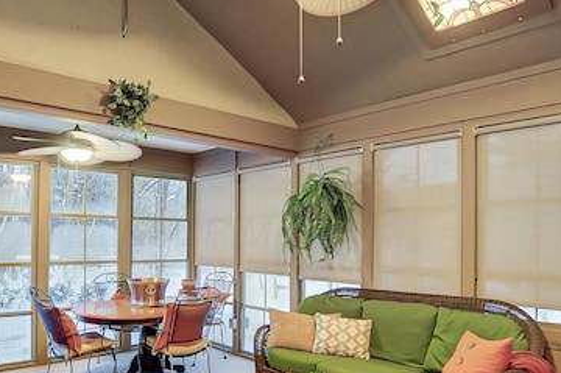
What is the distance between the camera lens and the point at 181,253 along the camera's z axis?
661 cm

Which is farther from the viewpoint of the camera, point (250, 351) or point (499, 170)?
point (250, 351)

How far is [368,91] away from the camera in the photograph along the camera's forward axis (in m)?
4.48

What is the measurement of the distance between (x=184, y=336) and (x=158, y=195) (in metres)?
2.85

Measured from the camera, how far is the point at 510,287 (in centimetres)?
369

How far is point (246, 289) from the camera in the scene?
5896mm

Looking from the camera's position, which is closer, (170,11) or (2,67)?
(2,67)

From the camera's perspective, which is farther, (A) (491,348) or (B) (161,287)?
(B) (161,287)

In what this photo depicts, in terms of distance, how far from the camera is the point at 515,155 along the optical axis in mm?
3777

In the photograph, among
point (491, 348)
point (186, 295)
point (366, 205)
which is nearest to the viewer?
point (491, 348)

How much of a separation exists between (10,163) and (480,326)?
4819 millimetres

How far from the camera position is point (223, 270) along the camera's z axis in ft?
20.4

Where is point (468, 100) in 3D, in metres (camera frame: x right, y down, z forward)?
(1.41, -0.64, 4.01)

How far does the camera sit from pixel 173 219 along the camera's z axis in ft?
21.6

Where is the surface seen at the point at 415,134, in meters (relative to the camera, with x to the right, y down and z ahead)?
(1.11, -0.41, 4.31)

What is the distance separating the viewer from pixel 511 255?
372 centimetres

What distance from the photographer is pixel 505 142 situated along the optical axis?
3.83 meters

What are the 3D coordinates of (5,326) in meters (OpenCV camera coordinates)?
(-3.05, 1.55, 4.88)

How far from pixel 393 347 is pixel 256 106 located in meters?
2.58

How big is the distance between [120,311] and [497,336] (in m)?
2.98

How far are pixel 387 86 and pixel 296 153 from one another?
4.13ft

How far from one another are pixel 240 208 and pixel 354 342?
8.54 ft

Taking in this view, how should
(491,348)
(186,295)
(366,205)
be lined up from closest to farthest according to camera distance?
1. (491,348)
2. (366,205)
3. (186,295)
